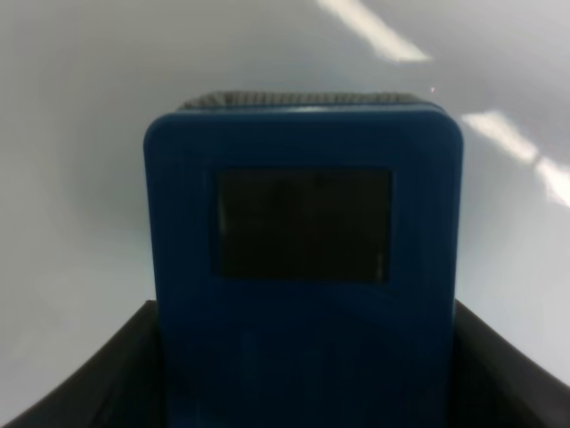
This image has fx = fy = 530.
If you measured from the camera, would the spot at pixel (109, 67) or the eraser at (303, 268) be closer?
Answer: eraser at (303, 268)
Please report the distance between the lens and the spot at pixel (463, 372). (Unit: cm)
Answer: 10.6
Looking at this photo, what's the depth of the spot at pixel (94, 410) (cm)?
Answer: 8.3
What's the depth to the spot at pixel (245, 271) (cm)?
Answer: 10.3
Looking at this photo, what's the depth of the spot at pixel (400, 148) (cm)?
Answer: 9.7
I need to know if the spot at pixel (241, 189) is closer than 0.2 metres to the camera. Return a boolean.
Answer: true
